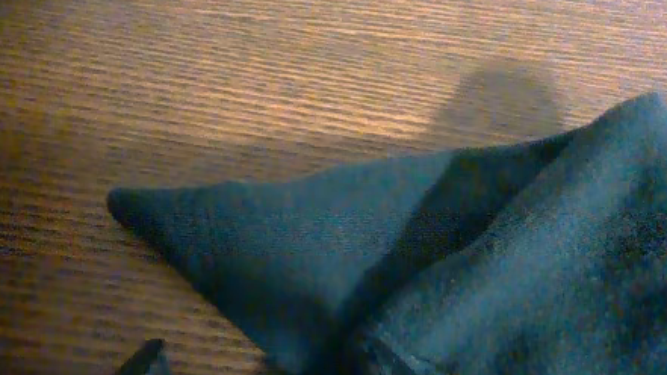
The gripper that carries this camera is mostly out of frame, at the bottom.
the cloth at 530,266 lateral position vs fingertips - 6 cm right
